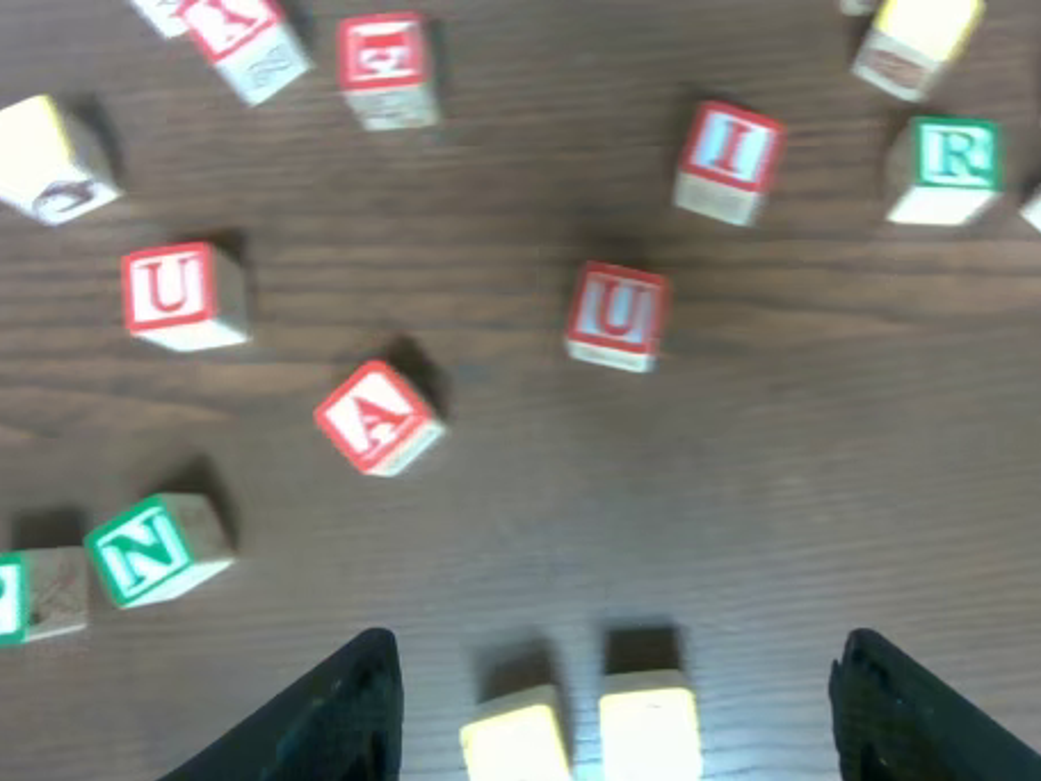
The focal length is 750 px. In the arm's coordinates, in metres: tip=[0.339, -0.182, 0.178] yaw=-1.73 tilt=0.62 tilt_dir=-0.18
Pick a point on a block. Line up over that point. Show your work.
Block: pixel (39, 156)
Spot straight below the gripper: (595, 584)
Error right in the picture ≈ -0.207 m
Error up in the picture ≈ 0.151 m
Picture right, in the arm's axes = (cos(yaw), sin(yaw)) = (cos(-1.73), sin(-1.73)) = (-0.159, -0.987)
Picture up, in the arm's axes = (-sin(yaw), cos(yaw)) = (0.987, -0.159)
Move = error right × picture right + error up × picture up = -0.207 × (-0.159, -0.987) + 0.151 × (0.987, -0.159) = (0.182, 0.180) m
Goal = tip + move = (0.339, -0.182) + (0.182, 0.180) = (0.521, -0.002) m
Distance to move = √(0.182² + 0.180²) = 0.256 m
Lined up already (within 0.02 m)? 0.256 ≥ 0.02, so no
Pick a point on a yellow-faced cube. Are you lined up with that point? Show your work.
Yellow-faced cube: pixel (517, 757)
Spot straight below the gripper: (595, 584)
Error right in the picture ≈ -0.025 m
Error up in the picture ≈ -0.055 m
Picture right, in the arm's axes = (cos(yaw), sin(yaw)) = (cos(-1.73), sin(-1.73)) = (-0.159, -0.987)
Picture up, in the arm's axes = (-sin(yaw), cos(yaw)) = (0.987, -0.159)
Move = error right × picture right + error up × picture up = -0.025 × (-0.159, -0.987) + (-0.055) × (0.987, -0.159) = (-0.050, 0.033) m
Goal = tip + move = (0.339, -0.182) + (-0.050, 0.033) = (0.289, -0.149) m
Distance to move = √((-0.050)² + 0.033²) = 0.060 m
Lined up (within 0.02 m)? 0.060 ≥ 0.02, so no
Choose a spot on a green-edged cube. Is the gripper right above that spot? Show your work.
Green-edged cube: pixel (941, 174)
Spot straight below the gripper: (595, 584)
Error right in the picture ≈ 0.123 m
Error up in the picture ≈ 0.148 m
Picture right, in the arm's axes = (cos(yaw), sin(yaw)) = (cos(-1.73), sin(-1.73)) = (-0.159, -0.987)
Picture up, in the arm's axes = (-sin(yaw), cos(yaw)) = (0.987, -0.159)
Move = error right × picture right + error up × picture up = 0.123 × (-0.159, -0.987) + 0.148 × (0.987, -0.159) = (0.127, -0.145) m
Goal = tip + move = (0.339, -0.182) + (0.127, -0.145) = (0.466, -0.327) m
Distance to move = √(0.127² + (-0.145)²) = 0.193 m
Lined up (within 0.02 m)? 0.193 ≥ 0.02, so no
